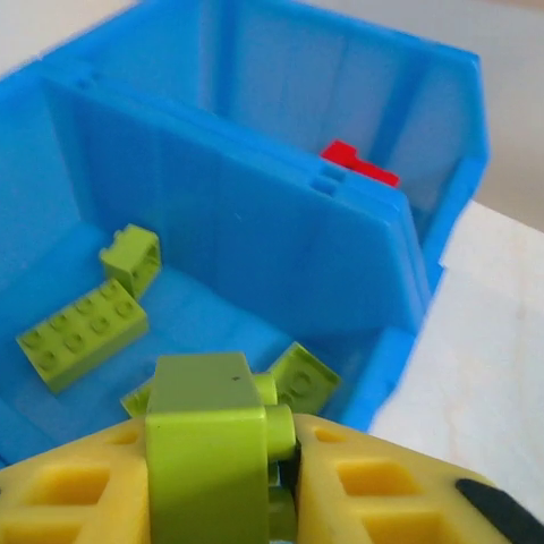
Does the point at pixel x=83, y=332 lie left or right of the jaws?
left
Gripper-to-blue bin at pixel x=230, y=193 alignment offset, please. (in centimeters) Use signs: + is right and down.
+0.3, -1.3
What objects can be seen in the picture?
There are blue bins, lime green toy bricks, a red piece and a yellow gripper.
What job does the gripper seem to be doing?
Sorting toy bricks by color
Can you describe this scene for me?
A yellow gripper is holding a lime green toy brick above a blue bin that has more green bricks in it. Behind it is another blue bin with something red inside. The bins sit on a pale surface.
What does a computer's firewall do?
Filters network traffic
